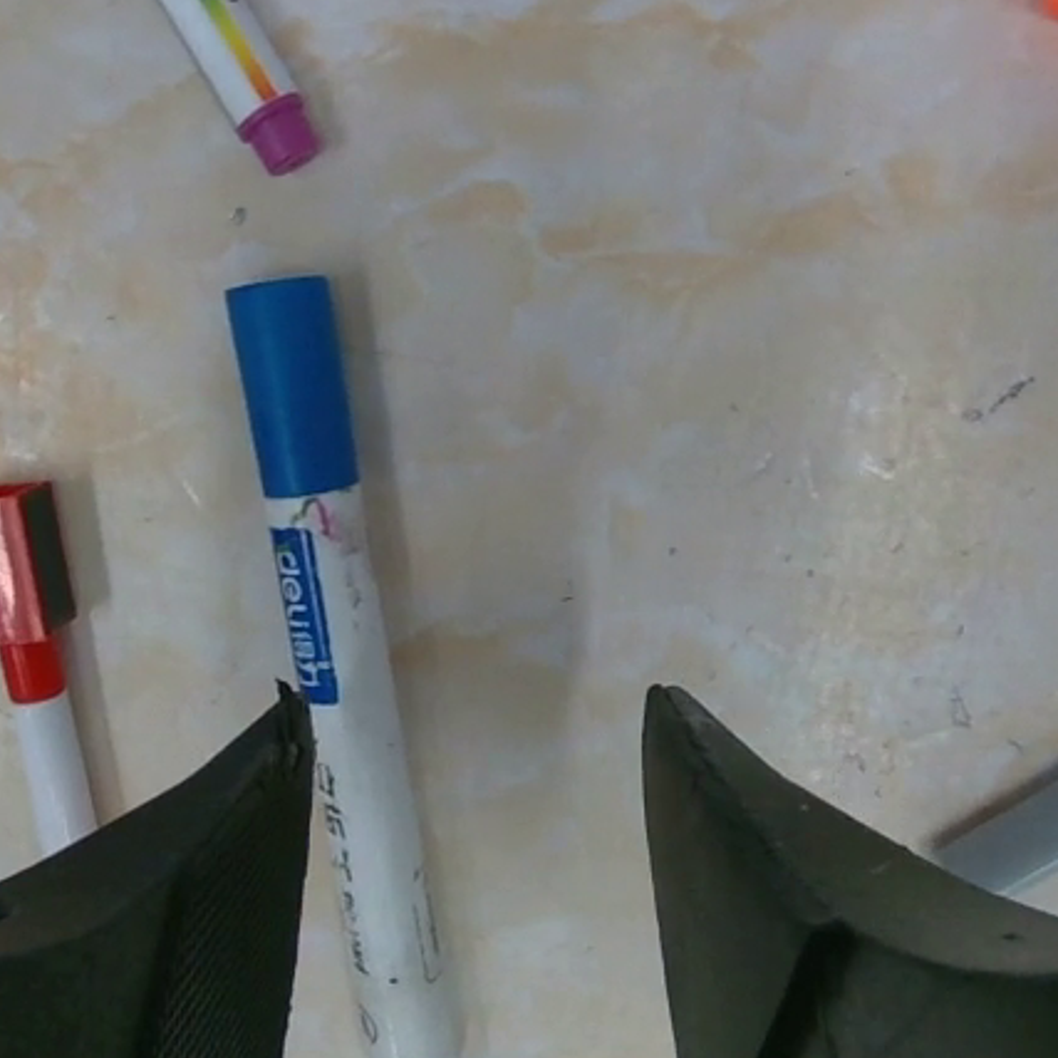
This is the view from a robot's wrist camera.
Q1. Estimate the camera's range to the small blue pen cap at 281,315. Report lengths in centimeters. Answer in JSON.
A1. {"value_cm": 15.2}

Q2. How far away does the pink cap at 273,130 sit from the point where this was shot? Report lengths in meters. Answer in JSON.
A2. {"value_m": 0.150}

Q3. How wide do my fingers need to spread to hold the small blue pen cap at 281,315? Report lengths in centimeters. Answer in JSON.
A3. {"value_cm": 1.4}

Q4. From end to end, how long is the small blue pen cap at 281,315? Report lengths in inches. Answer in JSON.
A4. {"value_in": 1.2}

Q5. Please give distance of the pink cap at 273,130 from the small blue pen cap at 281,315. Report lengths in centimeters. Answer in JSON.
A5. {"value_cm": 2.6}

